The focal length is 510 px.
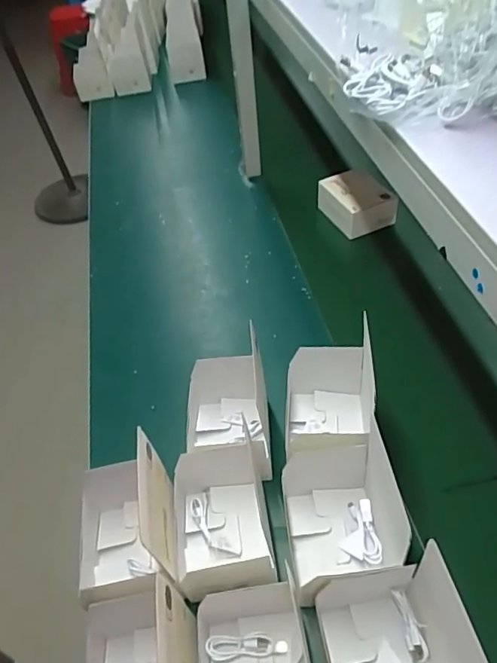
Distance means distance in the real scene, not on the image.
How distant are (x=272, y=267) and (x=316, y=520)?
537 mm

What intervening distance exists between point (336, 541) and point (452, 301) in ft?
1.749

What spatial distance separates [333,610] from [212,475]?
9.00 inches

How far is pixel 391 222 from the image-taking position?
1.082 meters

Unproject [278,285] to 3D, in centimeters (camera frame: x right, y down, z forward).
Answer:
(6.1, -9.3, 101.8)

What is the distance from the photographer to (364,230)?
1.106 m

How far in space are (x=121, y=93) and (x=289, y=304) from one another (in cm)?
128.8

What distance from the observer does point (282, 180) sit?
3.868 ft

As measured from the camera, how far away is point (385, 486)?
0.697 meters

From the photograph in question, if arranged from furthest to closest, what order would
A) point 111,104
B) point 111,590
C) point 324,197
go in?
1. point 111,104
2. point 324,197
3. point 111,590

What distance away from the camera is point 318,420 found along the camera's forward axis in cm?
79.3

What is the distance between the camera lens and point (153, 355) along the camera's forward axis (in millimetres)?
1027

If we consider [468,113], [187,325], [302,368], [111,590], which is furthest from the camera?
[187,325]

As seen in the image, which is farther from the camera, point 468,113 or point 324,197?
point 324,197

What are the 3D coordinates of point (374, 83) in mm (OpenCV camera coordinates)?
(130, -257, 526)

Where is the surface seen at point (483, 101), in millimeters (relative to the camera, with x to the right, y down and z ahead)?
(213, -208, 460)

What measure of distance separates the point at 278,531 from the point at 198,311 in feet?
1.513

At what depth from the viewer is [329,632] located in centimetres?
60.2

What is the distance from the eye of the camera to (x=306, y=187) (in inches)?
44.70

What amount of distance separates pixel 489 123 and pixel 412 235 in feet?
1.938

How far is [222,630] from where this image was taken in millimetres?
614

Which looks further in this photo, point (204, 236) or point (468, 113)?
point (204, 236)

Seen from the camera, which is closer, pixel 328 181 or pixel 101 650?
pixel 101 650
